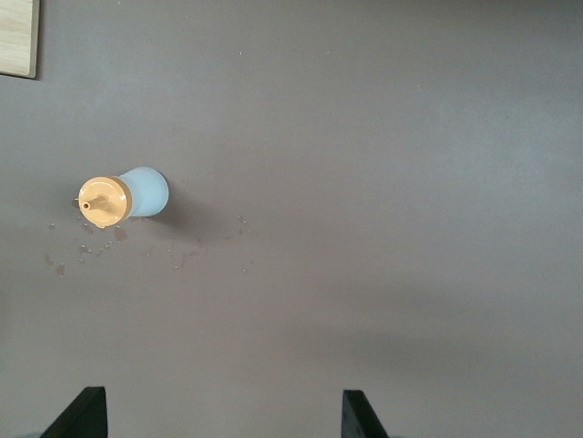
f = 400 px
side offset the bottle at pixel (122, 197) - left: 12.7 centimetres
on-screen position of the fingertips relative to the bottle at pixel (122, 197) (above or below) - below
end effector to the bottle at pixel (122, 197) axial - 27.7 centimetres
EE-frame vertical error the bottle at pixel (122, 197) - up: 8.6 centimetres
